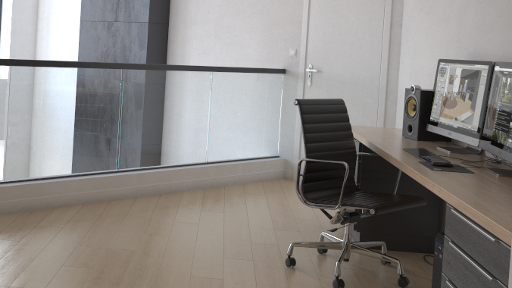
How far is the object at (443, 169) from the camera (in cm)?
329.8
